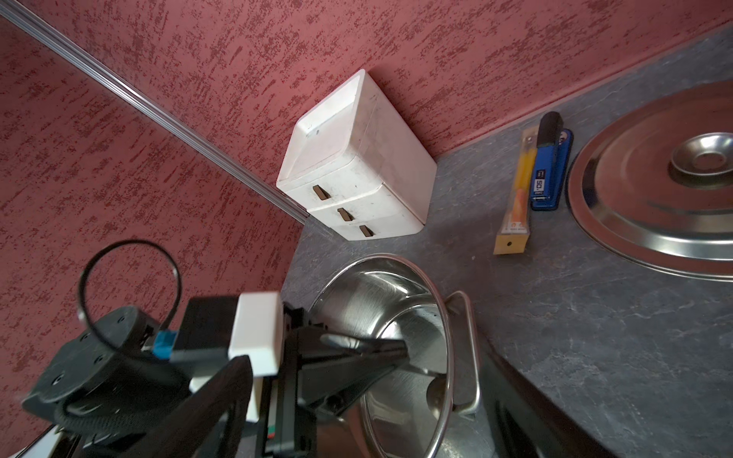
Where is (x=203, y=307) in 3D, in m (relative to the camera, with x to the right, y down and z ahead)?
(-0.079, 0.039, 0.128)

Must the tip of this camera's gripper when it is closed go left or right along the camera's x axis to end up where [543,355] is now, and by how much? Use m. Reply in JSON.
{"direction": "right", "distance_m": 0.232}

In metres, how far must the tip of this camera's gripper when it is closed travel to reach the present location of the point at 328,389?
0.092

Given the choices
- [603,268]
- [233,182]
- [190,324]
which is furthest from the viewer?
[233,182]

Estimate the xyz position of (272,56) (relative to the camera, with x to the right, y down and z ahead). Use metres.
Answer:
(-0.198, -0.345, 0.567)

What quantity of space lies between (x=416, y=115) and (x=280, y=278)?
692mm

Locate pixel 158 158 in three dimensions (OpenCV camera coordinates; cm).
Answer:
(-59.5, -17.8, 75.0)

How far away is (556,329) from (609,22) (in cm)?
46.5

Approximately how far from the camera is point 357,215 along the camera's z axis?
23.17 inches

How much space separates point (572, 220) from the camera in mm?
381

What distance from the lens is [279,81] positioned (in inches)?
24.12

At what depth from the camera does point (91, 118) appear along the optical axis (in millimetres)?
663

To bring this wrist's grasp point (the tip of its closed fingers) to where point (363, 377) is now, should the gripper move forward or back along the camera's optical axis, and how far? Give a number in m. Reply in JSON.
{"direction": "forward", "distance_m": 0.085}

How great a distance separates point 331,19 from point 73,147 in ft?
2.264

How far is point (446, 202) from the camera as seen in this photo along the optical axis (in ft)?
1.868

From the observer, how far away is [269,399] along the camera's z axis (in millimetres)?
171

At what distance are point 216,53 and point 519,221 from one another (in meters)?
0.713

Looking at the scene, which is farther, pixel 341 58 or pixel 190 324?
pixel 341 58

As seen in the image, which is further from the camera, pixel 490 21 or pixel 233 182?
pixel 233 182

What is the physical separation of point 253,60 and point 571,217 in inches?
26.94

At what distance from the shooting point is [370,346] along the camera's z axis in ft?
0.615

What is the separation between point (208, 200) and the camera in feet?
2.705

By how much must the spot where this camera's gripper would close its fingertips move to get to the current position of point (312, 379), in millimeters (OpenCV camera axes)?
(-34, 46, 76)

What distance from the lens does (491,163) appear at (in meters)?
0.535

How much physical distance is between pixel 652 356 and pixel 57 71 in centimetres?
122.0

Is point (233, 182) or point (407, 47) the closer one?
point (407, 47)

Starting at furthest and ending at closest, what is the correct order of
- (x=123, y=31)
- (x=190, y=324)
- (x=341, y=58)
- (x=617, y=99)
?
(x=123, y=31), (x=341, y=58), (x=617, y=99), (x=190, y=324)
